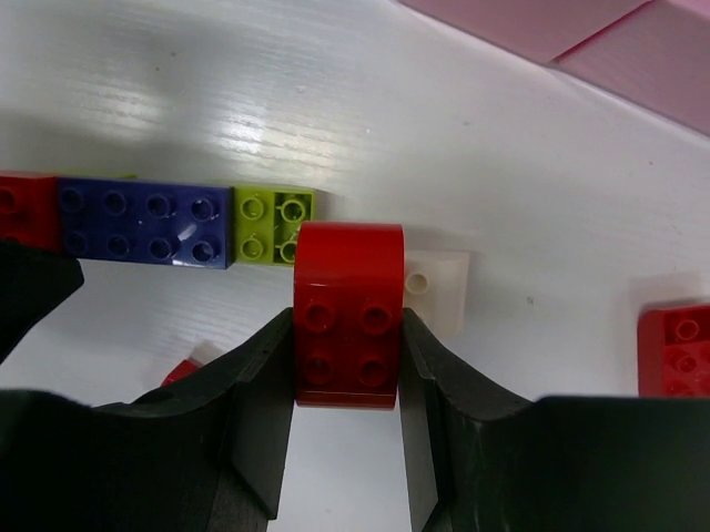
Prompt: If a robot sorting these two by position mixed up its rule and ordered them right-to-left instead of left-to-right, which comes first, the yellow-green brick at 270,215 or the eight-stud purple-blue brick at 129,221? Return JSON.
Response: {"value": "the yellow-green brick"}

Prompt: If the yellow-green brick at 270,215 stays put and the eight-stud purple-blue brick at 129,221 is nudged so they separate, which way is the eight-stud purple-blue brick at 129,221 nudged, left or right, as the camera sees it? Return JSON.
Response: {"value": "left"}

